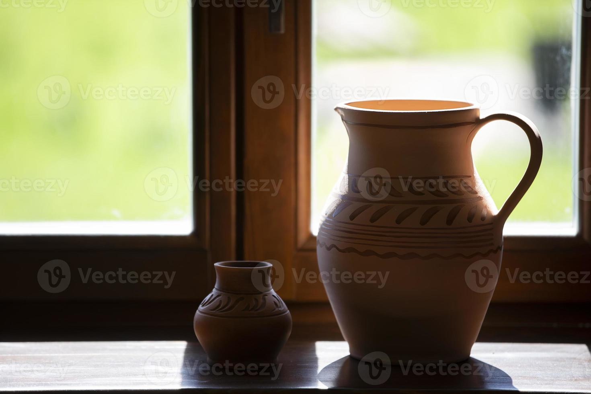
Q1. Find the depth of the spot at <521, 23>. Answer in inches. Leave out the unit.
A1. 46.2

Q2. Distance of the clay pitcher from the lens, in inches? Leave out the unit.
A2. 38.1

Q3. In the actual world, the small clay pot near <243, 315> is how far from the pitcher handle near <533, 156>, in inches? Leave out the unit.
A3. 12.7

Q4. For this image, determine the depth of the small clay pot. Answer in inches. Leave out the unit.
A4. 39.2

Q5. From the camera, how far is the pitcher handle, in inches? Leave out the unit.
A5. 39.3

